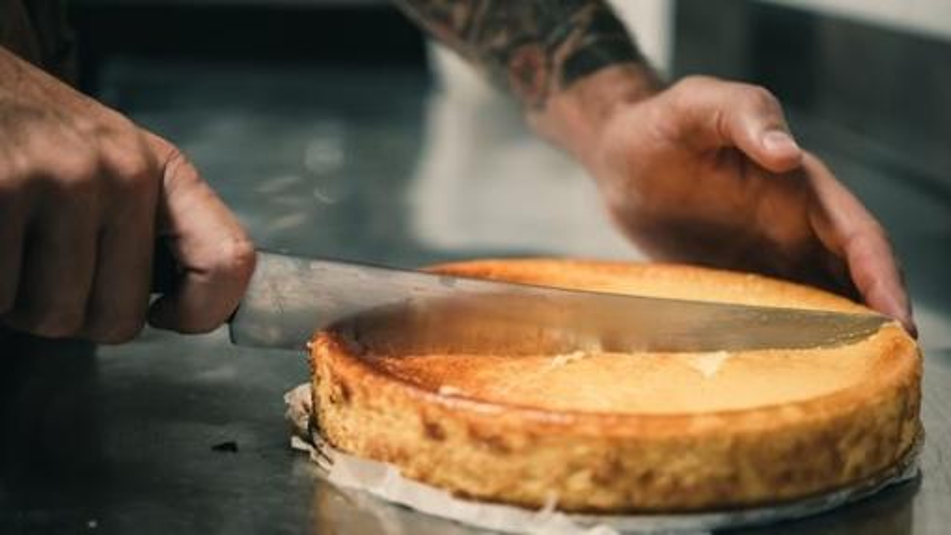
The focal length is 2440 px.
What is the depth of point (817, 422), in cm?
86.6
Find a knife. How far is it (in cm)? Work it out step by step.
Location: (509, 314)
Endpoints: (241, 302), (873, 330)
Size in pixels = √((873 - 241)² + (330 - 302)²) = 633 px
Physical size ≈ 24.8 cm
Distance = focal length × physical size / size in pixels = 2440 × 24.8 / 633 = 95.6 cm
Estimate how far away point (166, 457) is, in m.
0.94
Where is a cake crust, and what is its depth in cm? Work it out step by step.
Location: (625, 438)
Endpoints: (317, 416), (916, 416)
Size in pixels = 916 - 317 = 599 px
Physical size ≈ 21.3 cm
Distance = focal length × physical size / size in pixels = 2440 × 21.3 / 599 = 86.8 cm
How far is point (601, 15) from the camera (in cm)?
139.2
